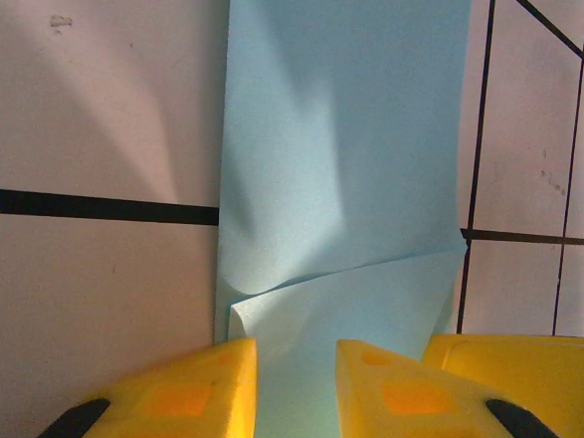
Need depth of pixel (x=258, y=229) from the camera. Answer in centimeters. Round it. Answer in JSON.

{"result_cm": 9}

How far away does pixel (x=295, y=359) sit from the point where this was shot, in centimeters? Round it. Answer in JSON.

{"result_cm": 10}

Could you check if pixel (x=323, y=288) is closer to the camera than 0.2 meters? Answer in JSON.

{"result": true}

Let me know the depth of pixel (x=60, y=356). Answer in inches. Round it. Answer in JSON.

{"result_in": 3}

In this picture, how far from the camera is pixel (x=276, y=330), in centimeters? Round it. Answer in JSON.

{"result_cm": 10}

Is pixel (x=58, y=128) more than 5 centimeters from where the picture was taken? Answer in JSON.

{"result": true}

